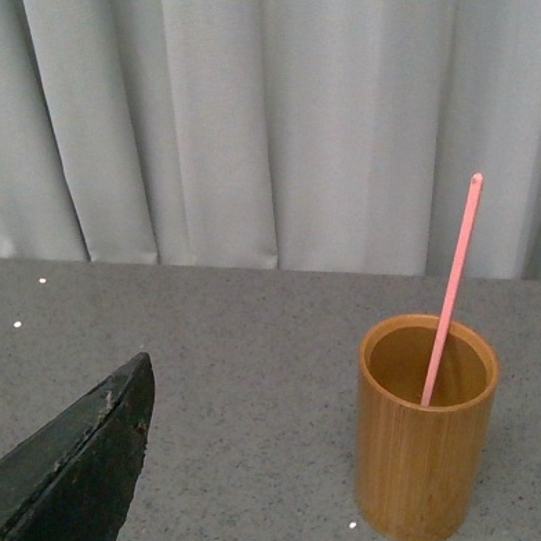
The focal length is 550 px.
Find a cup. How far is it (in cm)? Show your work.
Position in the image: (420, 451)
Edges: (358, 427), (485, 432)
Apparent size = sqrt((485 - 358)**2 + (432 - 427)**2) = 127 px
Physical size ~ 7.5 cm
Depth = focal length * physical size / apparent size = 550 * 7.5 / 127 = 32.5 cm
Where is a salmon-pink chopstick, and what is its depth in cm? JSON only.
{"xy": [475, 192], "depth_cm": 33.8}
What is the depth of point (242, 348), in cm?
52.2
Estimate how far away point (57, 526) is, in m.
0.070
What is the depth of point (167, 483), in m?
0.398
